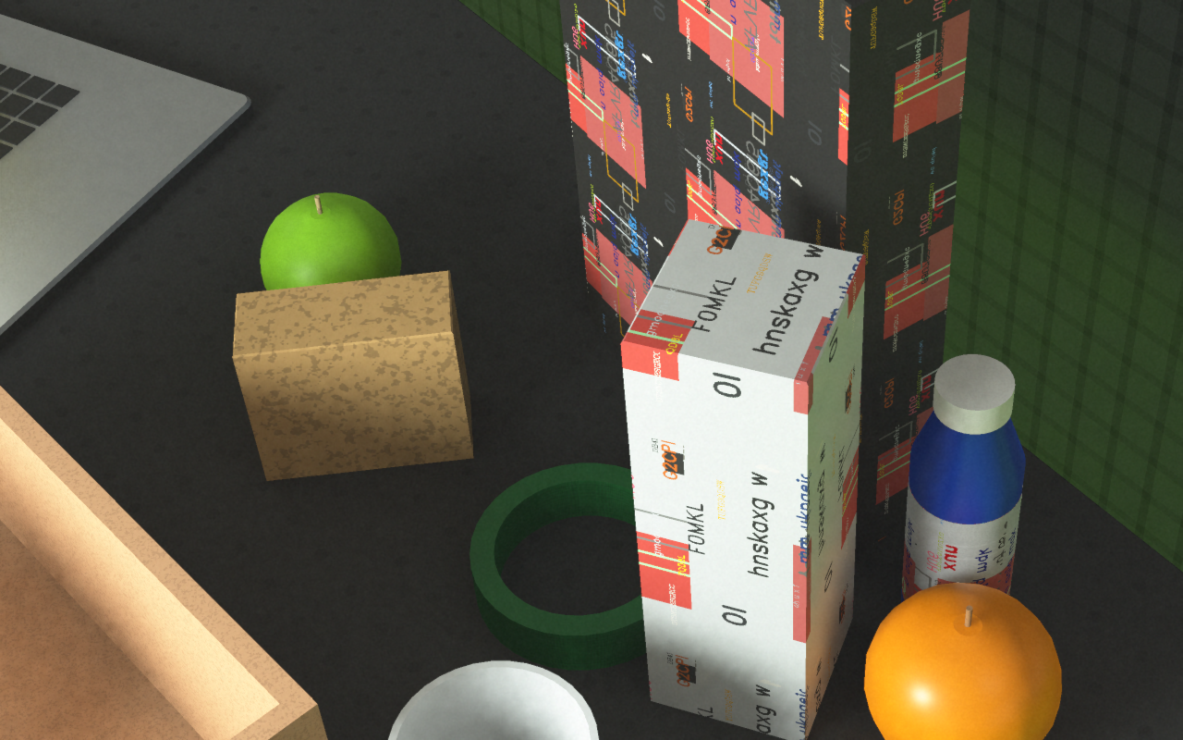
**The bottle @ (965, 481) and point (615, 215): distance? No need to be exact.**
About 229 millimetres

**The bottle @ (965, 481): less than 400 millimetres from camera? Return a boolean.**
False

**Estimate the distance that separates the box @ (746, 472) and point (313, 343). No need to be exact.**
About 253 millimetres

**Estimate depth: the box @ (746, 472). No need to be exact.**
About 703 millimetres

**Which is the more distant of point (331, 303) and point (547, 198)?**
Point (547, 198)

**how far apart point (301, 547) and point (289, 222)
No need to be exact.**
About 167 millimetres

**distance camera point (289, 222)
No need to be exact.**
About 969 millimetres

